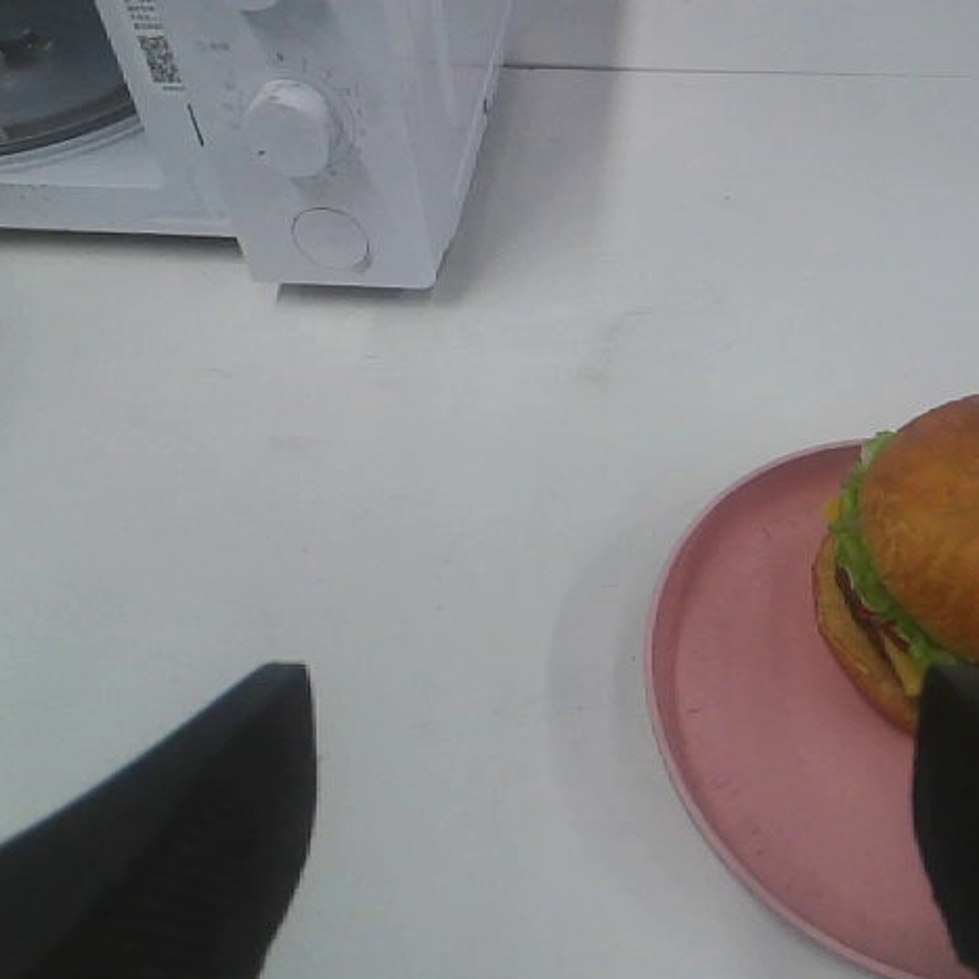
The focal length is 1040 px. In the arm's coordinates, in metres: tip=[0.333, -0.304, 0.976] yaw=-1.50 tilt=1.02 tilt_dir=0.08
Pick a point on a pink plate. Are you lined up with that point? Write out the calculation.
Pink plate: pixel (755, 736)
Going straight down, the gripper lands: below the picture
Error right in the picture ≈ 0.051 m
Error up in the picture ≈ 0.098 m
Picture right, in the arm's axes = (cos(yaw), sin(yaw)) = (cos(-1.50), sin(-1.50)) = (0.071, -0.997)
Picture up, in the arm's axes = (-sin(yaw), cos(yaw)) = (0.997, 0.071)
Move = error right · picture right + error up · picture up = 0.051 · (0.071, -0.997) + 0.098 · (0.997, 0.071) = (0.101, -0.044) m
Goal = tip + move = (0.333, -0.304) + (0.101, -0.044) = (0.434, -0.348) m
Distance to move = √(0.101² + (-0.044)²) = 0.110 m
Lined up (within 0.02 m)? 0.110 ≥ 0.02, so no
